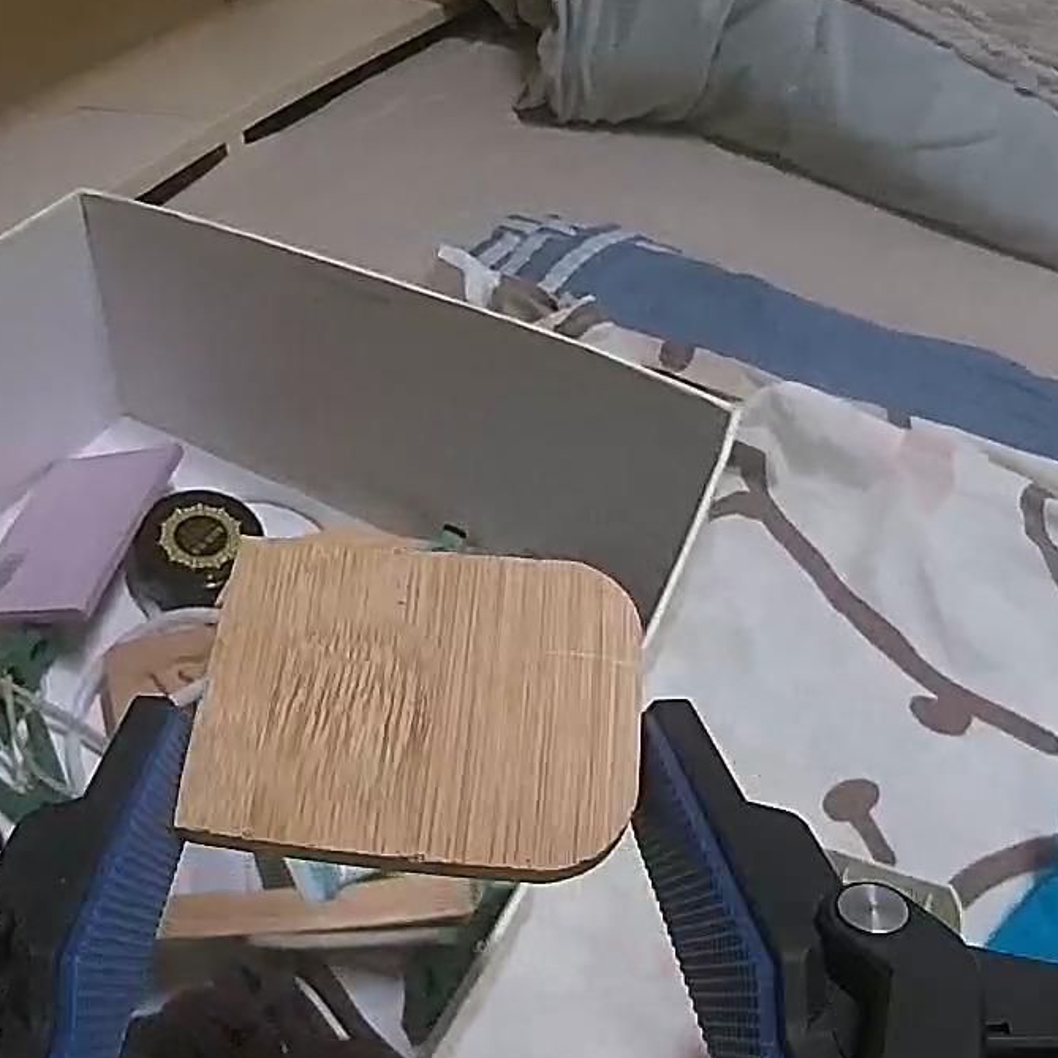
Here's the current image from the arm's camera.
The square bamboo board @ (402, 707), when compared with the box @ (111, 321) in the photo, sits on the right.
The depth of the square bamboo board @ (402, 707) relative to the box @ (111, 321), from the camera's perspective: closer.
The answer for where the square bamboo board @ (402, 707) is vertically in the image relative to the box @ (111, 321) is down.
